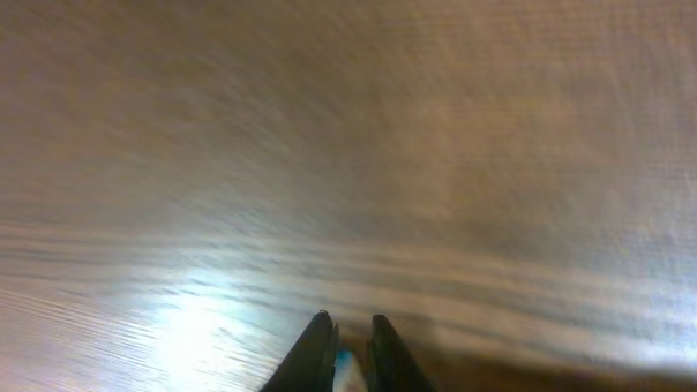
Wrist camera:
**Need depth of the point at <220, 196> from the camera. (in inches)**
Its depth is about 5.5 in.

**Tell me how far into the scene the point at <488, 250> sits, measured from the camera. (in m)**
I'd say 0.113 m.

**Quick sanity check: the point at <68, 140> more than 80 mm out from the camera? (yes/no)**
Yes.

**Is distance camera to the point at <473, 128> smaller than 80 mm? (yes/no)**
No.

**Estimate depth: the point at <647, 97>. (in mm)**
I'd estimate 92 mm.

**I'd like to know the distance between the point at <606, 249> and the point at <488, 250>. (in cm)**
Around 3.1 cm.

